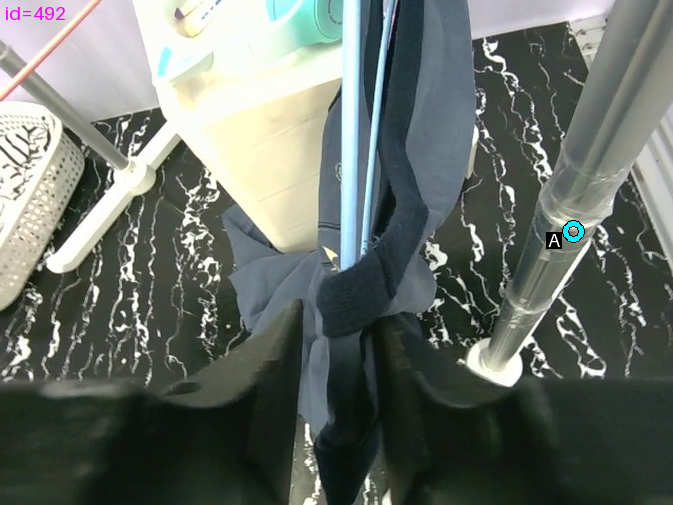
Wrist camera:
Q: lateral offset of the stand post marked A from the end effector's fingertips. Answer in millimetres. 86 to the right
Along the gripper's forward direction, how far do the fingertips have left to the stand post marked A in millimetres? 21
